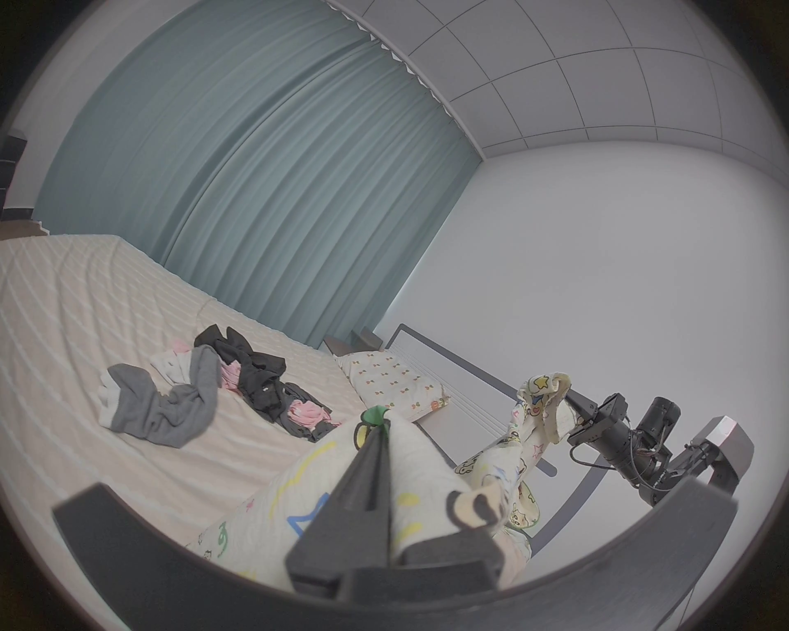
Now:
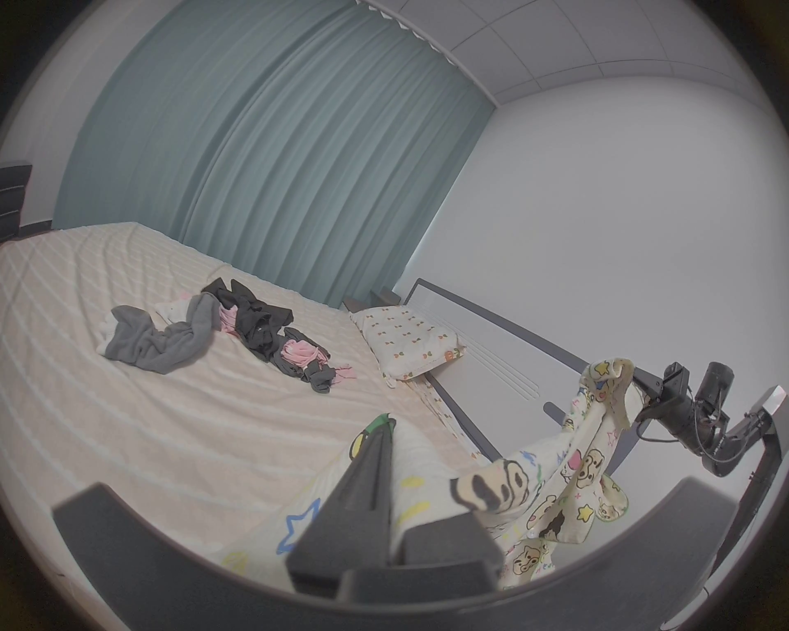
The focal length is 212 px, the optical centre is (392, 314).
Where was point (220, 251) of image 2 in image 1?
[203, 279]
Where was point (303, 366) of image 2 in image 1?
[311, 428]
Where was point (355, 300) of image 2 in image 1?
[336, 340]
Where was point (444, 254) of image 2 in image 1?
[427, 302]
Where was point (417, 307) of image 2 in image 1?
[400, 353]
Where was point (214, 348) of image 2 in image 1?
[220, 410]
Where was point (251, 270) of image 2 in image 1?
[235, 304]
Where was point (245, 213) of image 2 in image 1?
[234, 243]
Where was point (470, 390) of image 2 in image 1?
[455, 437]
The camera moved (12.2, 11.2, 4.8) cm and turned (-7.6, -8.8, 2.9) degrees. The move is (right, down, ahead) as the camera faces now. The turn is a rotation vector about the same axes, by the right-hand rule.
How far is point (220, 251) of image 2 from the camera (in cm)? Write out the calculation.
In image 1: (203, 279)
Lens distortion: too large to triangulate
Estimated depth ≈ 119.2 cm
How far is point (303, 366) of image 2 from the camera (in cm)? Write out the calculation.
In image 1: (311, 428)
Lens distortion: too large to triangulate
Estimated depth ≈ 56.6 cm
